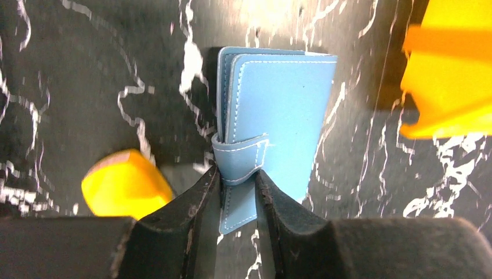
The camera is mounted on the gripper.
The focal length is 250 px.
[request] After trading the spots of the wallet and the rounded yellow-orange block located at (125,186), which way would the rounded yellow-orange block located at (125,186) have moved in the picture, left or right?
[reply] right
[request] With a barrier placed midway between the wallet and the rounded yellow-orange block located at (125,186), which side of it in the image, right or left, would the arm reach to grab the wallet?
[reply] right
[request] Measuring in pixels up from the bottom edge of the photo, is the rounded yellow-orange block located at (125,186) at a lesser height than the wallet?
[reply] yes
